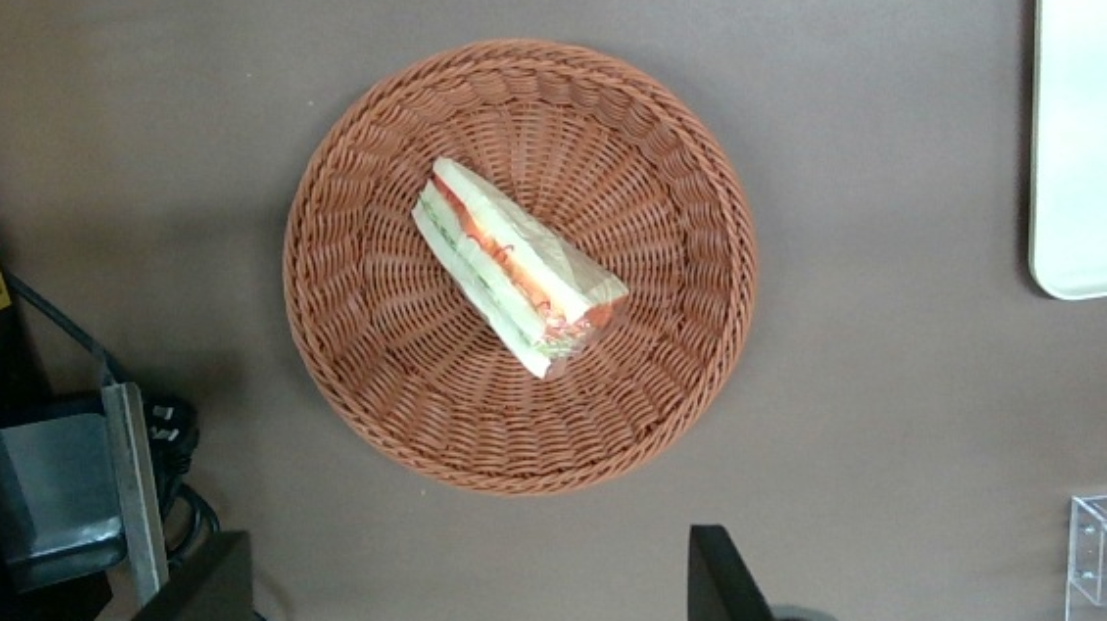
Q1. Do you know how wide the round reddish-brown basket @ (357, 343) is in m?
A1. 0.290 meters.

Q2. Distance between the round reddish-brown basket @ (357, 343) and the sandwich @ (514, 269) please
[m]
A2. 0.147 meters.

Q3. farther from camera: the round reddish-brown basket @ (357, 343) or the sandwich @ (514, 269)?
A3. The round reddish-brown basket.

